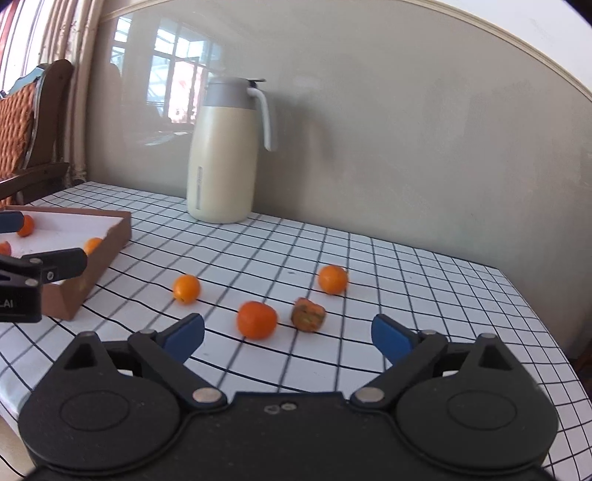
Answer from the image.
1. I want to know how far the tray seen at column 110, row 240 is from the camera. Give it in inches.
12.8 inches
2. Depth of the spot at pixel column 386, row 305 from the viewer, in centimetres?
35.1 centimetres
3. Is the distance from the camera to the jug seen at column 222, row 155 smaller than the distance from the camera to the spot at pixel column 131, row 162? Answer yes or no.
yes
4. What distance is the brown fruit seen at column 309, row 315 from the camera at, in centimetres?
27.1 centimetres
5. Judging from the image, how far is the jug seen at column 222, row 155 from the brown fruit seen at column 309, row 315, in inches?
13.0 inches
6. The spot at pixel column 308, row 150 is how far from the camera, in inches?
22.0 inches
